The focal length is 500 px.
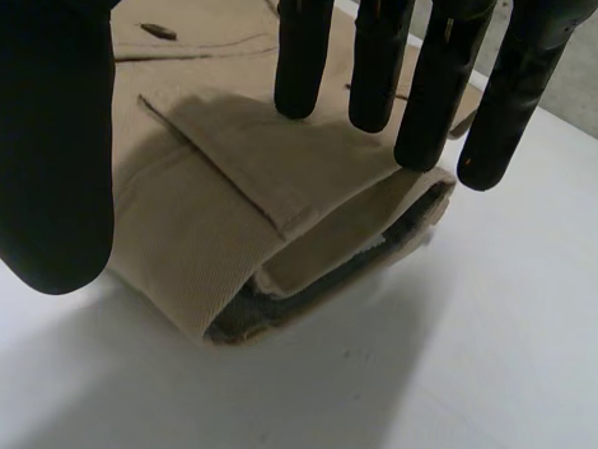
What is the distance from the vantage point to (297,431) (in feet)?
0.637

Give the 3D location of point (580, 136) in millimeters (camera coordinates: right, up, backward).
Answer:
(318, 99, -567)

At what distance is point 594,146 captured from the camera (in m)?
0.562

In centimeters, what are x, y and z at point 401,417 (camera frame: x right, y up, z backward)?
(4.7, -8.8, -22.5)

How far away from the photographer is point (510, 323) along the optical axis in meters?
0.322

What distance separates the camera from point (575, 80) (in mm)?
560

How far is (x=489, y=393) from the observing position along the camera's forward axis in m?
0.267

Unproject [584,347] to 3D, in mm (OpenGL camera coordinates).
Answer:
(195, -84, -338)

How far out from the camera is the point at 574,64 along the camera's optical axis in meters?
0.556

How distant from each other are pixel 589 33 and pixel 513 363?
0.421m

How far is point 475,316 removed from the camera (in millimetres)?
312

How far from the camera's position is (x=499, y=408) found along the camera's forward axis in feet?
0.862

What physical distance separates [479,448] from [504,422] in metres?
0.031

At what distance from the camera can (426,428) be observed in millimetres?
227
